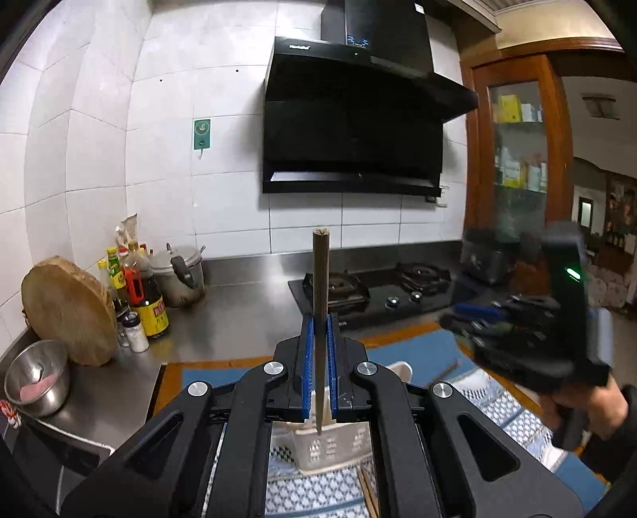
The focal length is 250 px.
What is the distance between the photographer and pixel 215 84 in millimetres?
771

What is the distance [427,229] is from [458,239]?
287mm

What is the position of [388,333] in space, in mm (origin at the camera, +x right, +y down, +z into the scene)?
(191, 216, 657)

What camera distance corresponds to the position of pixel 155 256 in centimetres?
78.8

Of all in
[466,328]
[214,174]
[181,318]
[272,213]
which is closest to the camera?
[466,328]

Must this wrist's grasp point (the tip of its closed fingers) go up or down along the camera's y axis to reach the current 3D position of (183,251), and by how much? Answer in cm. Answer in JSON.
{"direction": "up", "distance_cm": 5.9}

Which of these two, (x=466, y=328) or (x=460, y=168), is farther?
(x=460, y=168)

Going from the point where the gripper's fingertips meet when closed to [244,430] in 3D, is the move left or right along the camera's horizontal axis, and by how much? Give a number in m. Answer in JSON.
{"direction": "left", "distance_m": 0.020}

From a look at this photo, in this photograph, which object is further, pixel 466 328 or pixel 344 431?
pixel 344 431

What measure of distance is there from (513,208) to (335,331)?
147.8 cm

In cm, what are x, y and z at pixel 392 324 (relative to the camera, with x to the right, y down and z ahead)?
(22.7, 21.0, 73.7)

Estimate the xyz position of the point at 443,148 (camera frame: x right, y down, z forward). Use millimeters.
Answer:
(692, -621, 1170)

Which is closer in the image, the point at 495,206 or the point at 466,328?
the point at 466,328

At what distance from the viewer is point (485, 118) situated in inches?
40.95

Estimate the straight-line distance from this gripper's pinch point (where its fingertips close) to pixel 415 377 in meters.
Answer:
0.46

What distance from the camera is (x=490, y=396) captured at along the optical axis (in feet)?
1.21

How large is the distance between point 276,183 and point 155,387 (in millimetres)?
816

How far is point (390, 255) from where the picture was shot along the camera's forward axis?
1220 mm

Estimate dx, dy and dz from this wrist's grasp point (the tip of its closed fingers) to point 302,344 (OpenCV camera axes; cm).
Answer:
(-0.7, 0.0, -3.7)

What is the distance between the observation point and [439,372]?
473mm

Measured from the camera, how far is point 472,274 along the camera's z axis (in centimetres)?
105.4

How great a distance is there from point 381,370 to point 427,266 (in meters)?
1.14

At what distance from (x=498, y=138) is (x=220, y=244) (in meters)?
1.60

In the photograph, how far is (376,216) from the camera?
116.5 cm

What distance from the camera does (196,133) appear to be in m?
0.82

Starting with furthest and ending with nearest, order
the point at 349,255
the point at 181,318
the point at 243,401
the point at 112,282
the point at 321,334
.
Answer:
1. the point at 349,255
2. the point at 181,318
3. the point at 112,282
4. the point at 321,334
5. the point at 243,401

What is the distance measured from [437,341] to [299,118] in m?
0.90
